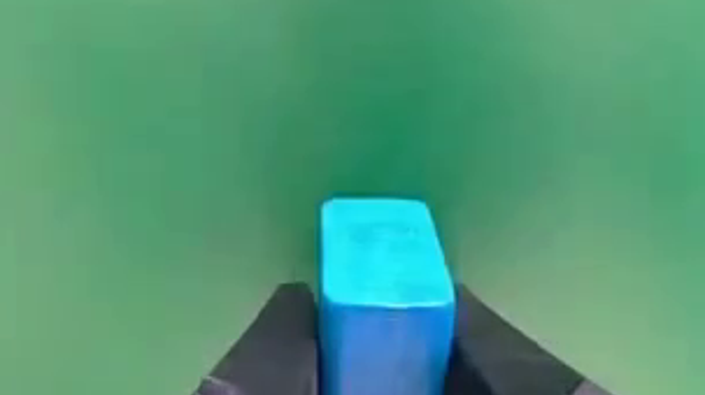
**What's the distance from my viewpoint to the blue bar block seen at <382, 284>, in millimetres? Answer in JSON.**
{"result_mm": 88}

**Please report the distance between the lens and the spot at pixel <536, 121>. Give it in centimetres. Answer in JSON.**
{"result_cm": 11.0}

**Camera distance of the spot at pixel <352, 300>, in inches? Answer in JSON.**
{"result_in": 3.3}

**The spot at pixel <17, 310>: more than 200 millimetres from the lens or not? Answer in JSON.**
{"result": false}

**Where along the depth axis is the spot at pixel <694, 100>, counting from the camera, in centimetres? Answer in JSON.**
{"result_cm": 10.8}

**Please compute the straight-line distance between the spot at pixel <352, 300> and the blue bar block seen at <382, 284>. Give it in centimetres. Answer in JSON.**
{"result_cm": 0.5}

